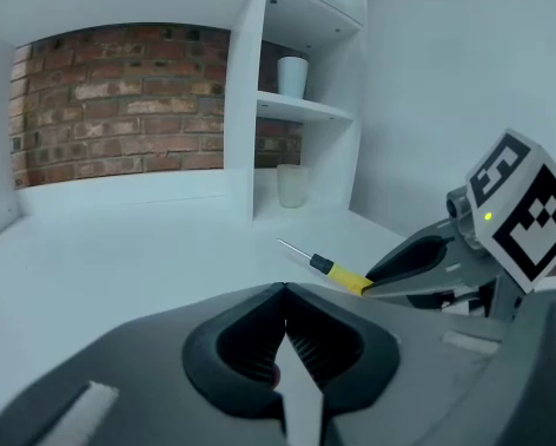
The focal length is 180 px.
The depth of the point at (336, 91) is 39.7 cm.
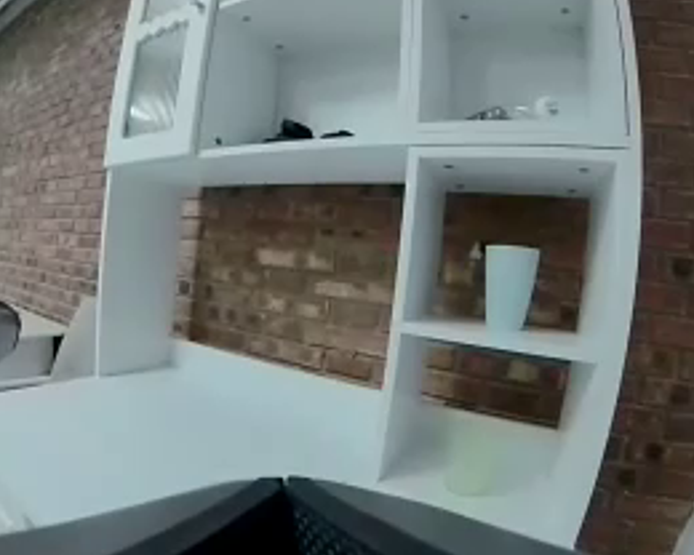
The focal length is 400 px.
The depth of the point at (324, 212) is 96.0 cm.
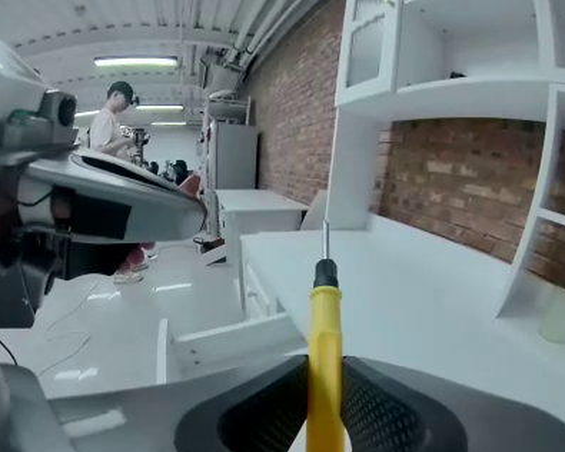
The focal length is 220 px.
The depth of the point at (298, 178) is 186.6 cm.
